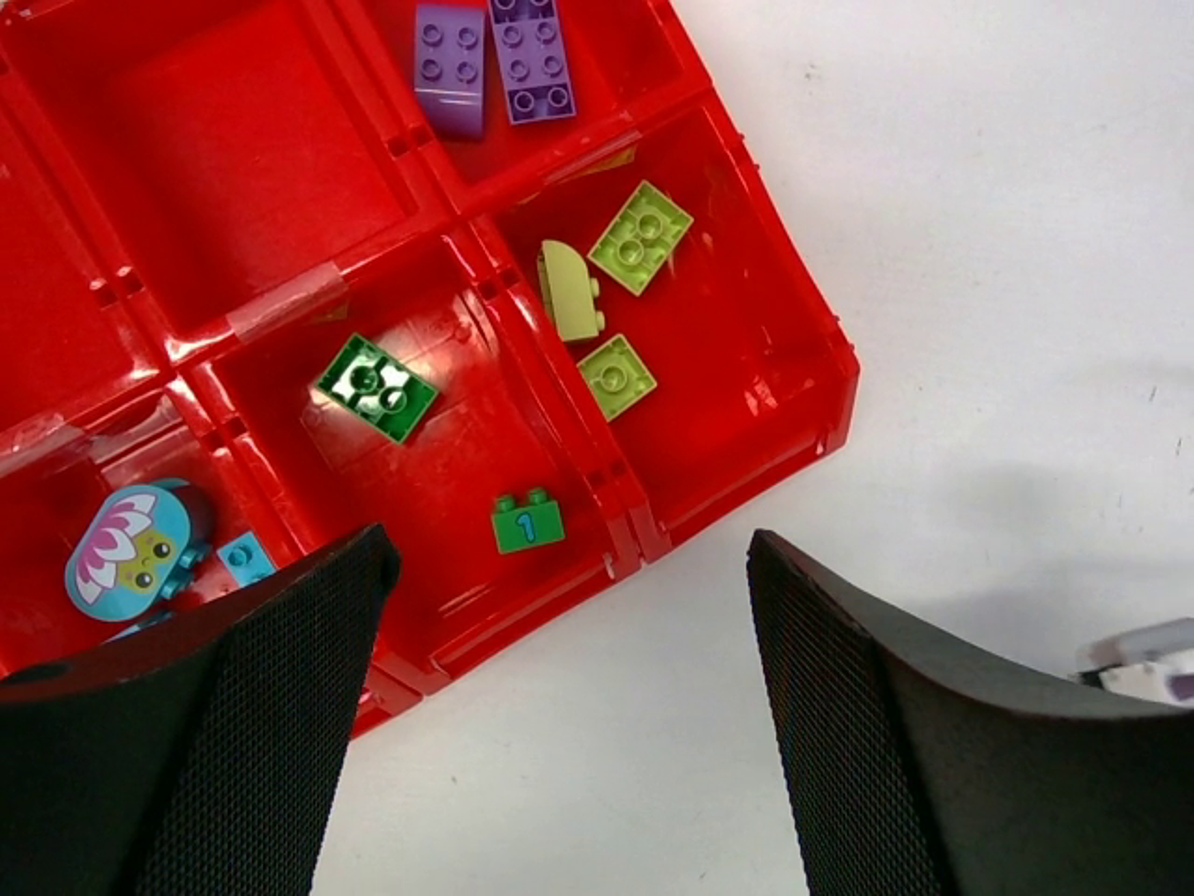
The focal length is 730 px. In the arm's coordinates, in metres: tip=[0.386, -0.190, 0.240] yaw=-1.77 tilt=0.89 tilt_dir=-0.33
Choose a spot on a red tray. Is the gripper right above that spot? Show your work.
Red tray: at (821, 402)
Going straight down, the gripper lands at: (512, 487)
Offset right in the image: about 0.142 m
Offset up in the image: about 0.043 m
Image right, in the arm's axes = (cos(yaw), sin(yaw)) = (cos(-1.77), sin(-1.77)) = (-0.198, -0.980)
Image up, in the arm's axes = (-sin(yaw), cos(yaw)) = (0.980, -0.198)
Move = offset right * image right + offset up * image up = 0.142 * (-0.198, -0.980) + 0.043 * (0.980, -0.198) = (0.014, -0.148) m
Target = tip + move = (0.386, -0.190) + (0.014, -0.148) = (0.400, -0.338) m
Length of the move = sqrt(0.014^2 + (-0.148)^2) = 0.149 m
Lined up (within 0.02 m)? 0.149 >= 0.02, so no
